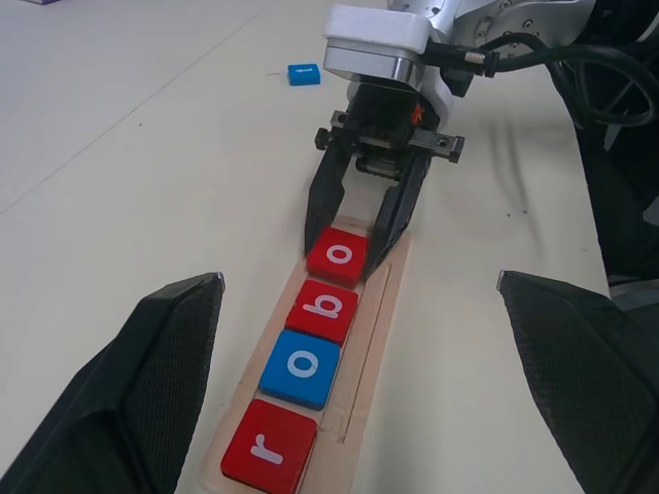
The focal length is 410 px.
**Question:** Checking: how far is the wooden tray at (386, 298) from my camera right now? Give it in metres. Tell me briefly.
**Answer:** The distance between the lens and the wooden tray at (386, 298) is 0.222 m.

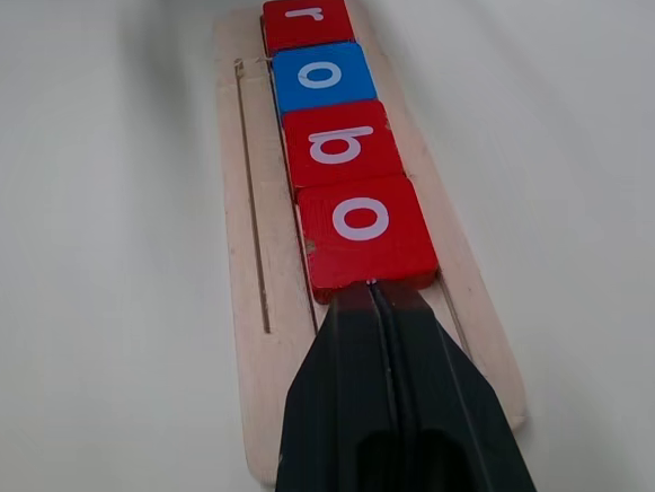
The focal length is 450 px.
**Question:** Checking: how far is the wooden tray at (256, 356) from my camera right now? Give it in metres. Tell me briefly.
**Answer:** The distance between the lens and the wooden tray at (256, 356) is 0.108 m.

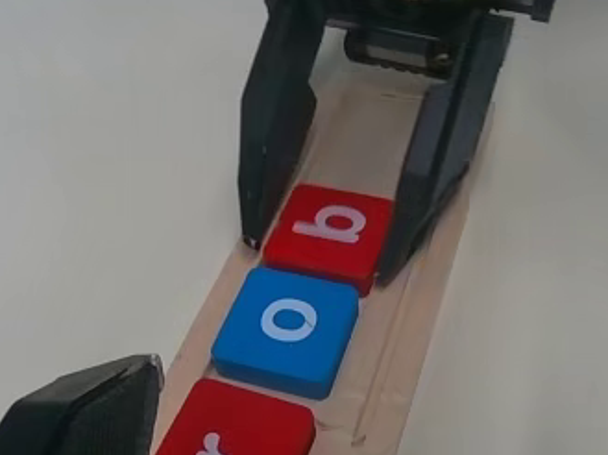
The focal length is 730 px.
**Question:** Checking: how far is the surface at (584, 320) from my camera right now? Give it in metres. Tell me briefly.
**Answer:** The distance between the lens and the surface at (584, 320) is 0.192 m.

